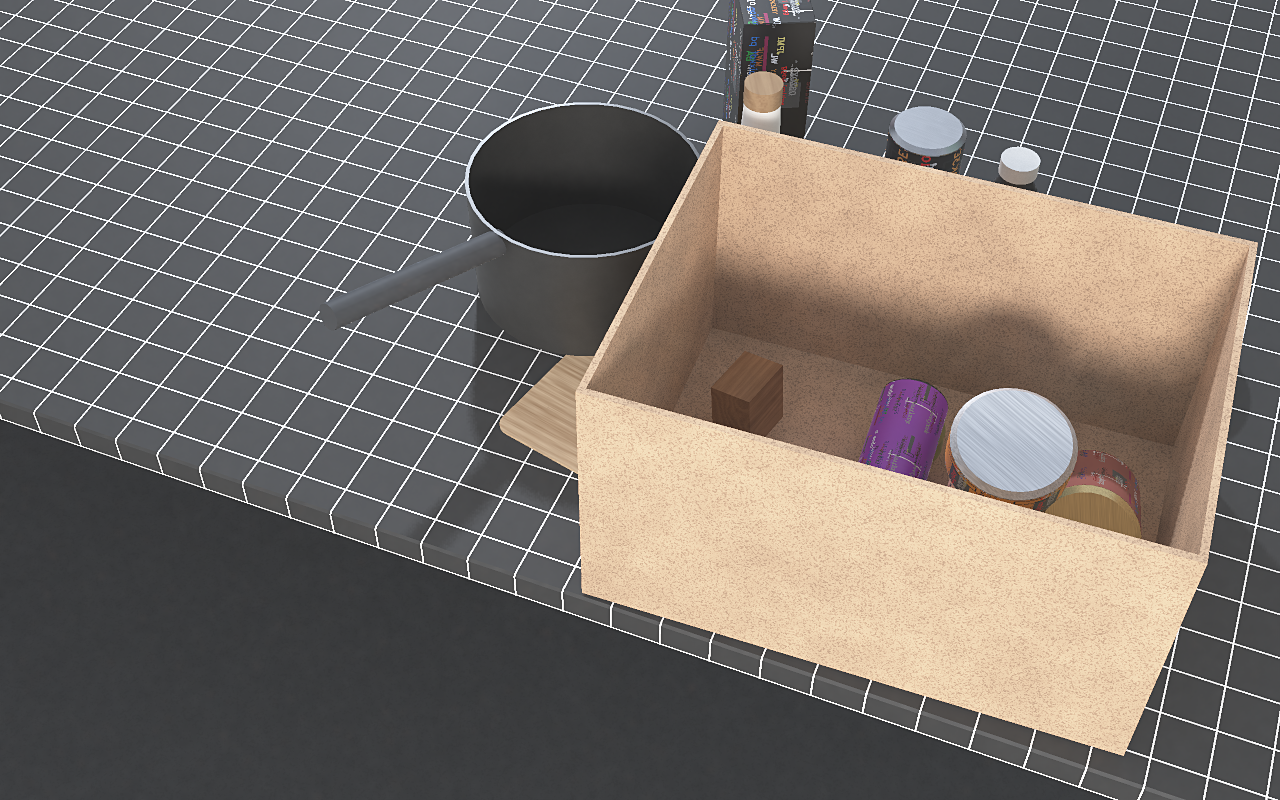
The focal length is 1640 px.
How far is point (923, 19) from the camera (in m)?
1.723
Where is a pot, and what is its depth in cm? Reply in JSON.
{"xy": [553, 206], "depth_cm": 150.7}
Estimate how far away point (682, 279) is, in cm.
124.9
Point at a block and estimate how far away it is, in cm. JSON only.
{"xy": [749, 395], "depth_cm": 124.8}
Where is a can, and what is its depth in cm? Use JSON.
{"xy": [1012, 448], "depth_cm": 109.8}
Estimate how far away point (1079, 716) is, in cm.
111.9
